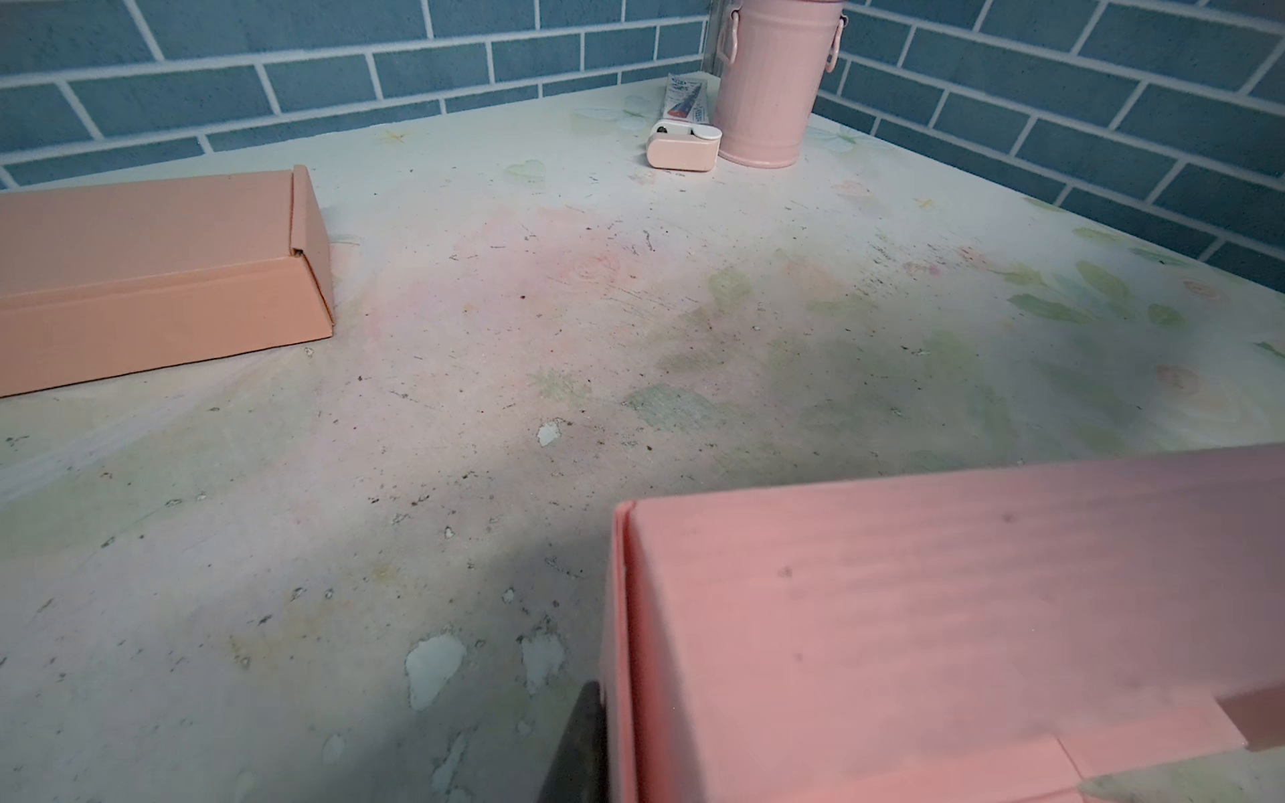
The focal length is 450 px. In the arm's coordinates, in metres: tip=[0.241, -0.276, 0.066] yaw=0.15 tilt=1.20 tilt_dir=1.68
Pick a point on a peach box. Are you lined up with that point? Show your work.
Peach box: pixel (149, 274)
Spot straight below the gripper: (621, 700)
Offset right in the image ≈ -0.209 m
Offset up in the image ≈ 0.164 m
Image right, in the arm's axes = (cos(yaw), sin(yaw)) = (cos(0.15), sin(0.15)) = (0.989, 0.149)
Image up, in the arm's axes = (-sin(yaw), cos(yaw)) = (-0.149, 0.989)
Move = offset right · image right + offset up · image up = -0.209 · (0.989, 0.149) + 0.164 · (-0.149, 0.989) = (-0.231, 0.131) m
New position = tip + move = (0.241, -0.276) + (-0.231, 0.131) = (0.010, -0.145) m
Length of the move = √((-0.231)² + 0.131²) = 0.266 m
Lined up (within 0.02 m)? 0.266 ≥ 0.02, so no
